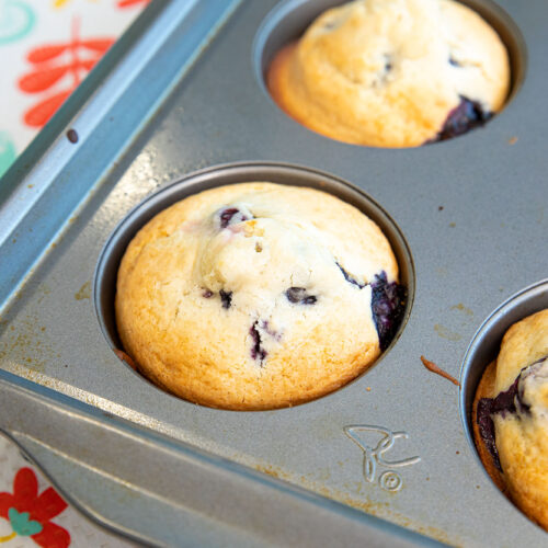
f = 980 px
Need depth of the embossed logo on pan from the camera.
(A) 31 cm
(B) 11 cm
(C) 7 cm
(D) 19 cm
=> (D) 19 cm
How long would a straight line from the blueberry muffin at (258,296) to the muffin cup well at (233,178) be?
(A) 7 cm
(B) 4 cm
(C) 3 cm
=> (B) 4 cm
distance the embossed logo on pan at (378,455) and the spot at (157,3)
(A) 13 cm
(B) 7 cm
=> (A) 13 cm
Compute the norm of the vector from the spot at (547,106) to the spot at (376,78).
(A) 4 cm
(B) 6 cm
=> (A) 4 cm
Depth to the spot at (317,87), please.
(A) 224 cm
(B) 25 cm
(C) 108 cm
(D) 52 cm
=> (B) 25 cm
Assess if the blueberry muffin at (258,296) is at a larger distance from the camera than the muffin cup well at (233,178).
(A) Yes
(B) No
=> (B) No
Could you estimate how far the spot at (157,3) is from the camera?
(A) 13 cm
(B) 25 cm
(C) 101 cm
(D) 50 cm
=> (B) 25 cm
